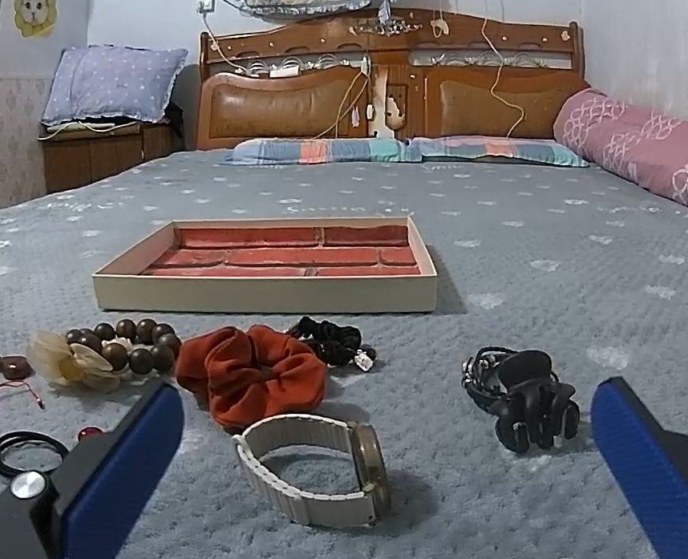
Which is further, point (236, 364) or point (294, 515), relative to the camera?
point (236, 364)

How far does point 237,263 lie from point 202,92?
182.9 centimetres

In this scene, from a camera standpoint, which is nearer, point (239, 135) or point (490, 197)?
point (490, 197)

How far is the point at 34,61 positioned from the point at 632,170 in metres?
2.45

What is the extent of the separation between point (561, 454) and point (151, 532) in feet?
0.68

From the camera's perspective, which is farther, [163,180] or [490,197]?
[163,180]

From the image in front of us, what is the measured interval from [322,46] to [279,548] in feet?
7.27

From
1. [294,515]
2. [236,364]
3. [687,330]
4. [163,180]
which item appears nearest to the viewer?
[294,515]

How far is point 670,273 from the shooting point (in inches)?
19.33

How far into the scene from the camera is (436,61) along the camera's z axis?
2.03 meters

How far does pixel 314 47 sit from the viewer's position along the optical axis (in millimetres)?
2076

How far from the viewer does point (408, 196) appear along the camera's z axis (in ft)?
3.37

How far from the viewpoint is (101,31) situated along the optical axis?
85.34 inches

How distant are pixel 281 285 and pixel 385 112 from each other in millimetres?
1749

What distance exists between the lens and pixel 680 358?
30.9 centimetres

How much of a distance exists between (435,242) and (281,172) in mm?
926

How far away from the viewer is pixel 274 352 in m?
0.31

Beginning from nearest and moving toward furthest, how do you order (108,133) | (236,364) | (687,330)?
(236,364)
(687,330)
(108,133)

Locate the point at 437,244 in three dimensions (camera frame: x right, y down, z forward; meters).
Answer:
(0.126, -0.047, 0.662)

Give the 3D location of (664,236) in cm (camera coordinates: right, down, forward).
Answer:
(48.9, -5.8, 64.2)

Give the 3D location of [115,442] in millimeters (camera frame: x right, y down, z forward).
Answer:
(-44, 32, 85)

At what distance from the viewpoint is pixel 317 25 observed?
2.05 meters

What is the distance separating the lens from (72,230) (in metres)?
0.76
